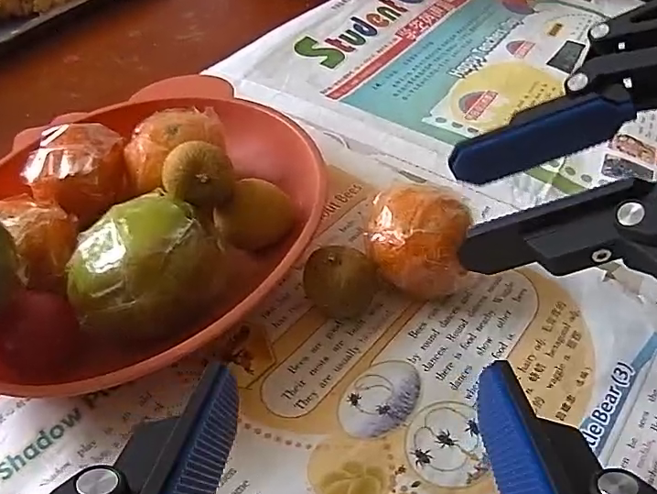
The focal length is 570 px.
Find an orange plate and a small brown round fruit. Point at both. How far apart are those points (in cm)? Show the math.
Orange plate: pixel (271, 145), depth ~ 22.3 cm
Small brown round fruit: pixel (342, 281), depth ~ 17.7 cm
Offset in the image plane ~ 5.9 cm
Depth offset = 22.3 - 17.7 = 4.6 cm
Total distance = sqrt(offset in the image plane**2 + depth offset**2) = sqrt(5.9**2 + 4.6**2) = 7.5 cm
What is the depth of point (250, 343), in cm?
17.9
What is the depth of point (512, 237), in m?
0.146
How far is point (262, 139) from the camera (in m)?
0.225
